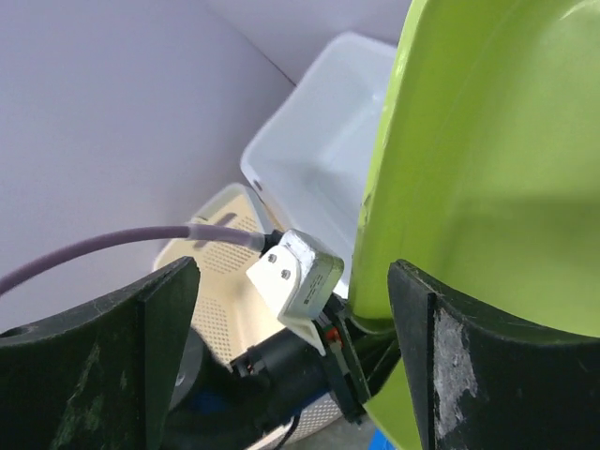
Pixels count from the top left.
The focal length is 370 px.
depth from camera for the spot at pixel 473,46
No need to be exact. ~20cm.
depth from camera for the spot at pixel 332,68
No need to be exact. ~69cm.
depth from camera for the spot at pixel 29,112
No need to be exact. ~52cm.
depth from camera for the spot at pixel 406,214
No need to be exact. ~24cm.
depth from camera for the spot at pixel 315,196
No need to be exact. ~75cm.
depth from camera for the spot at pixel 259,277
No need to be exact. ~22cm.
